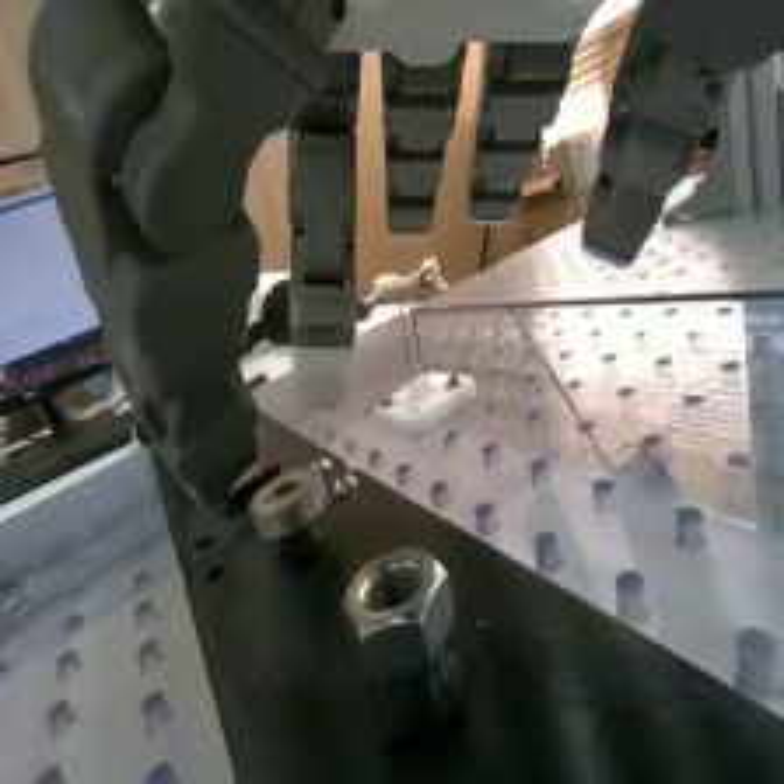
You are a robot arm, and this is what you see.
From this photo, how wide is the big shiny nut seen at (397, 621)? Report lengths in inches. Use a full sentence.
For the big shiny nut seen at (397, 621), the width is 0.7 inches.
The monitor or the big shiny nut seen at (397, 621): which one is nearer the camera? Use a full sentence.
Looking at the monitor and the big shiny nut seen at (397, 621), what sits nearer the lens is the big shiny nut.
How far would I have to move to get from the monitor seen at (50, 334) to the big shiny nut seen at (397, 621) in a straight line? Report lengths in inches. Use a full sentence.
The real-world distance between the monitor seen at (50, 334) and the big shiny nut seen at (397, 621) is approximately 39.1 inches.
